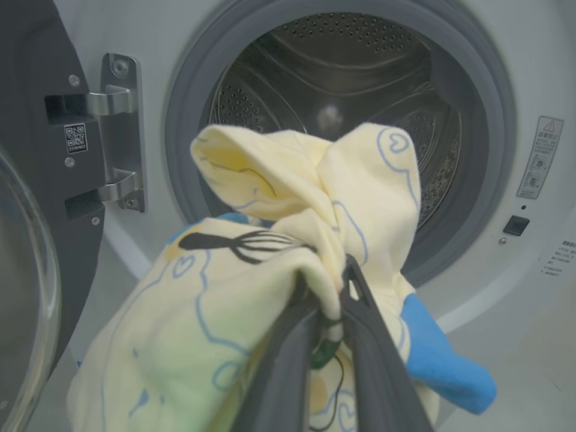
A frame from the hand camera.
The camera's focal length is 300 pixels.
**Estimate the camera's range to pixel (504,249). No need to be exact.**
27 cm

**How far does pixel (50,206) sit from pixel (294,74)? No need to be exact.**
35 cm

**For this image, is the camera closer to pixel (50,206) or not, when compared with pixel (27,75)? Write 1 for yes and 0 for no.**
0

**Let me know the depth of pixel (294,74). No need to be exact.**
44 cm

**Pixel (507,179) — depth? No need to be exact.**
24 cm

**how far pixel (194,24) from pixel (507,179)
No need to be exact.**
27 cm

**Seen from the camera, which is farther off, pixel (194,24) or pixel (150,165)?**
pixel (150,165)

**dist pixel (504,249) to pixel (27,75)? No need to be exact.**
38 cm

